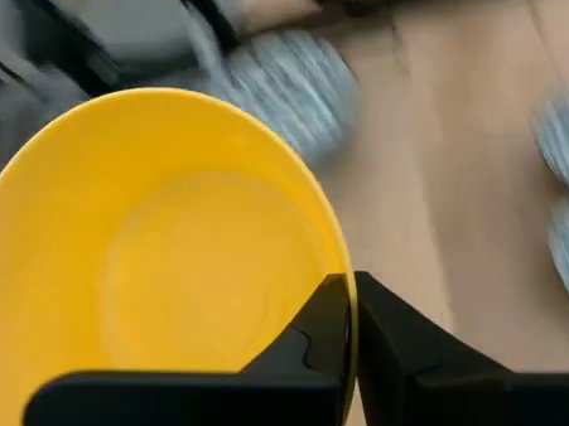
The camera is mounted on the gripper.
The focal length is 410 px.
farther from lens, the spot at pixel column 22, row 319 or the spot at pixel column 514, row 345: the spot at pixel column 514, row 345
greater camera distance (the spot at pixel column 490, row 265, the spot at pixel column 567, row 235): the spot at pixel column 490, row 265
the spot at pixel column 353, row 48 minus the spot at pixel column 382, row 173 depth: 9.1cm
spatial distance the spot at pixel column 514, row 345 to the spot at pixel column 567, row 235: 11.3cm
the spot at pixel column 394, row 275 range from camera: 43.1cm
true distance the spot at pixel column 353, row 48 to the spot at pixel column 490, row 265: 35.1cm
